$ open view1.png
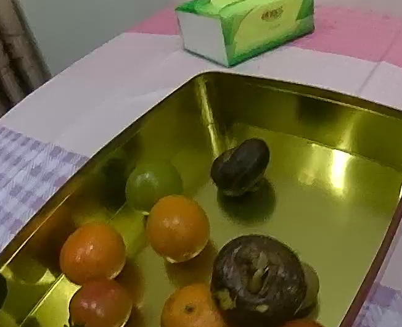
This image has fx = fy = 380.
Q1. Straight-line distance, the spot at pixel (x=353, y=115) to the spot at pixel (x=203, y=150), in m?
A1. 0.117 metres

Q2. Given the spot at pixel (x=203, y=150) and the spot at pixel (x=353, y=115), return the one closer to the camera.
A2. The spot at pixel (x=353, y=115)

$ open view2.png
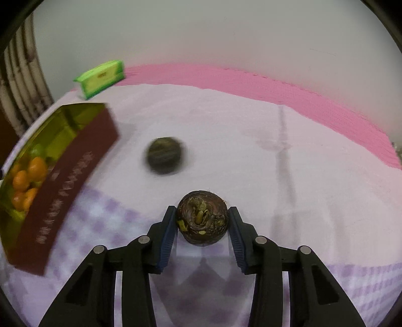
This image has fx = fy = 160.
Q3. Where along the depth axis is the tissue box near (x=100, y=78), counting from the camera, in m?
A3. 0.282 metres

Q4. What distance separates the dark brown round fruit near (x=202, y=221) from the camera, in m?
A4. 0.101 metres

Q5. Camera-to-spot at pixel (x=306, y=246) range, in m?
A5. 0.064 metres

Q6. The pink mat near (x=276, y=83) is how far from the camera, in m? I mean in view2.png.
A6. 0.306 metres

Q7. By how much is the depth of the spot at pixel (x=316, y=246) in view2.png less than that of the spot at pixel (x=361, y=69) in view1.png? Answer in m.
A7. 0.251 metres

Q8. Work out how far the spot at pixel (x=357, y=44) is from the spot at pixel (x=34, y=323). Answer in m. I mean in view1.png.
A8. 0.418 metres

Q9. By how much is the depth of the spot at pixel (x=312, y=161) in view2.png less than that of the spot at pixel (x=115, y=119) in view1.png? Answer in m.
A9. 0.211 metres

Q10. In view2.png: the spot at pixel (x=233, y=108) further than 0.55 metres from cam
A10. No

